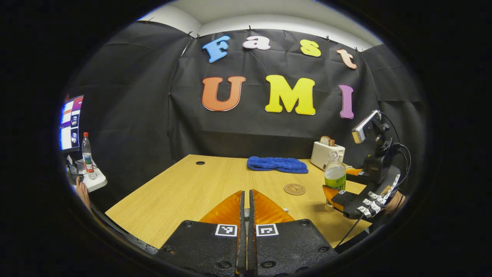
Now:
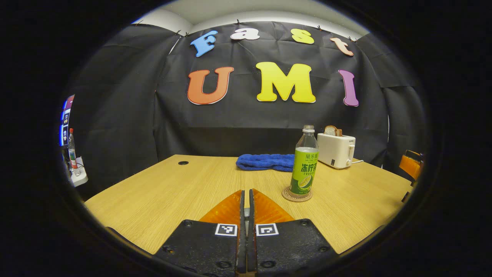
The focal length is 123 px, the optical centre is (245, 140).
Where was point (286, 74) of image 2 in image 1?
[292, 87]
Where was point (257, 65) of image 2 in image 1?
[267, 78]
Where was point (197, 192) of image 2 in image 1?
[221, 188]
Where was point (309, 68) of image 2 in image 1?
[312, 83]
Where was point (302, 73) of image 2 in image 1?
[306, 87]
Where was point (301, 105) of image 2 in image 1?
[303, 117]
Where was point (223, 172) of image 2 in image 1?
[236, 171]
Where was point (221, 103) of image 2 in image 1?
[233, 111]
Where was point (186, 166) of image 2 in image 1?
[203, 166]
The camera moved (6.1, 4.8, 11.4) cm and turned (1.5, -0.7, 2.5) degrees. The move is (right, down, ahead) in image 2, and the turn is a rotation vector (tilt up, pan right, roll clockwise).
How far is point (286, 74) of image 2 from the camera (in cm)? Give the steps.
Match in image 1: (292, 87)
Lens distortion: too large to triangulate
Estimated depth ≈ 58.4 cm
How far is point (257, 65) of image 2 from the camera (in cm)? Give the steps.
Match in image 1: (267, 78)
Lens distortion: too large to triangulate
Estimated depth ≈ 60.7 cm
